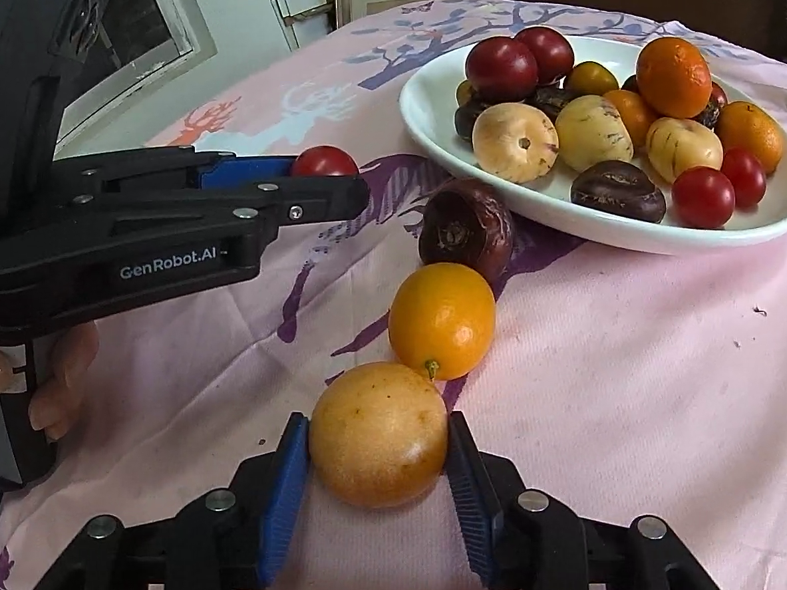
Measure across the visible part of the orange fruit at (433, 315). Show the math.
True span ≈ 3.5 cm
Edge pixels: (394, 296), (490, 344)
Span in the image = sqrt((490 - 394)^2 + (344 - 296)^2) = 107 px
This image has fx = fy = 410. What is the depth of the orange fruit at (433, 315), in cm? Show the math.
Depth = focal length * true span / span in the image = 410 * 3.5 / 107 = 13.4 cm
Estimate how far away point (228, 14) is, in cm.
101.0
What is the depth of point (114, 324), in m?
0.203
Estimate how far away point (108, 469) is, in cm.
14.4
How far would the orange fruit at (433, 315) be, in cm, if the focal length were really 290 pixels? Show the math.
Depth = focal length * true span / span in the image = 290 * 3.5 / 107 = 9.5 cm
